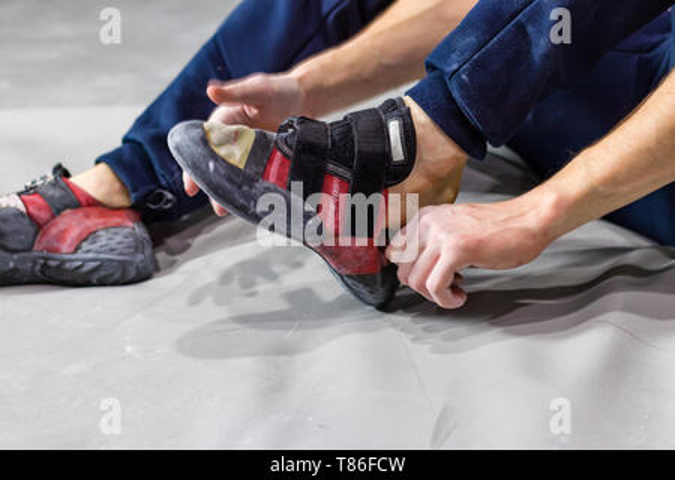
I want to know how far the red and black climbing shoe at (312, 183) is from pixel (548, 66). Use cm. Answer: Roughly 25.0 cm.
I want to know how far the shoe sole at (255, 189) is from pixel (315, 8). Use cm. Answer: Roughly 35.8 cm.
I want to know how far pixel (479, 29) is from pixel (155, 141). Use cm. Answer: Roughly 45.3 cm.
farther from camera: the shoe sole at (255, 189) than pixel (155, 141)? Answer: No
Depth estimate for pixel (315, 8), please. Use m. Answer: That's 1.343 m.
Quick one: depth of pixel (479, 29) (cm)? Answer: It's roughly 105.9 cm from the lens.
